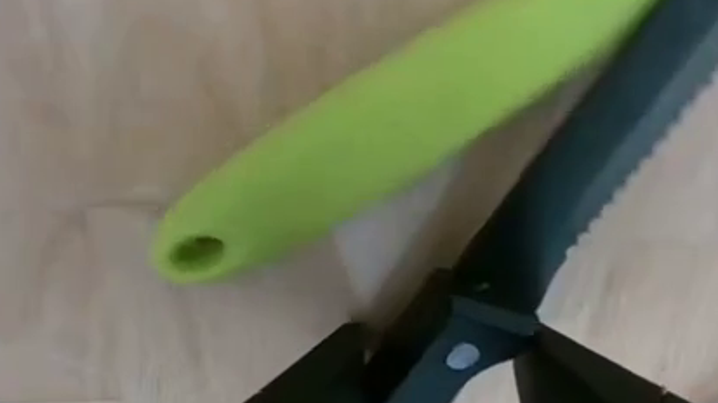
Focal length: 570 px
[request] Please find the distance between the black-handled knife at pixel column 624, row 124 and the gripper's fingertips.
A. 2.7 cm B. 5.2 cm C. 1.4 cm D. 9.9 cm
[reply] B. 5.2 cm
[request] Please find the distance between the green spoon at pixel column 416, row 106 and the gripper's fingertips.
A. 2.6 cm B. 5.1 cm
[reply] B. 5.1 cm
